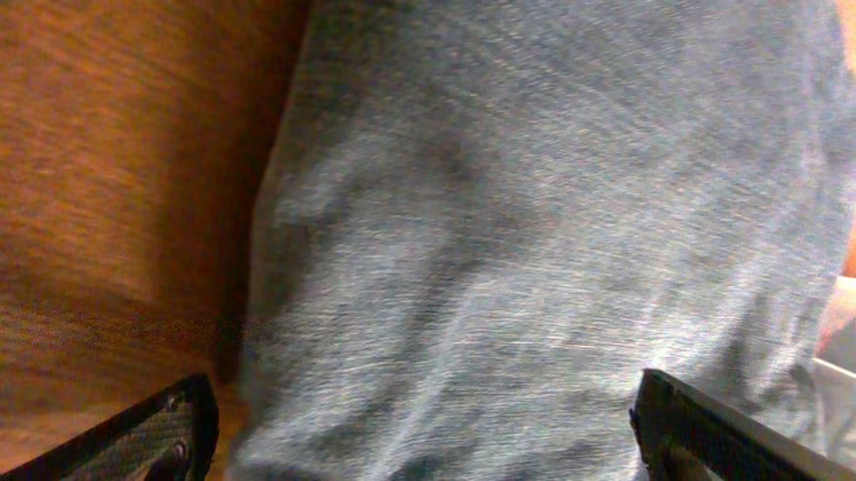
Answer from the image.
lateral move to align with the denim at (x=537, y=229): Right: 2.8 cm
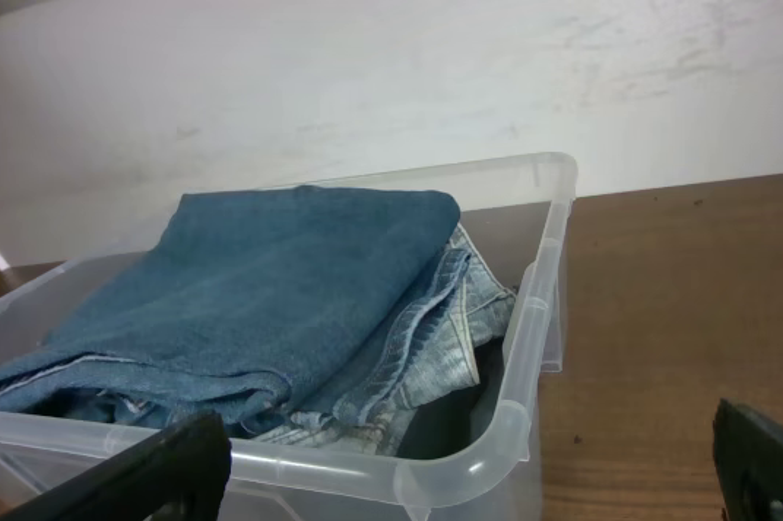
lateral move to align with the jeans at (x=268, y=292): Left: 11.1 cm
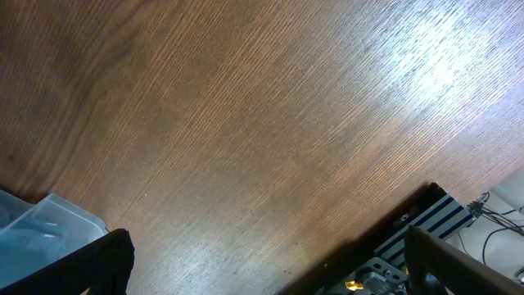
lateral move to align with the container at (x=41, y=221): Left: 23.1 cm
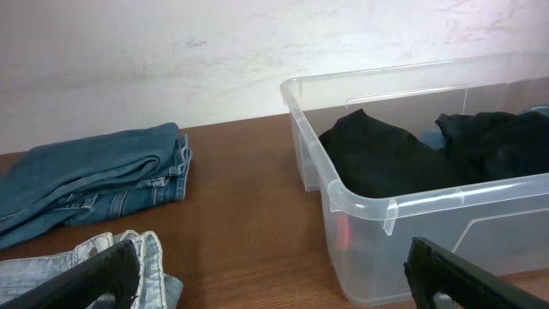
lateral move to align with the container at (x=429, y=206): Right: 9.4 cm
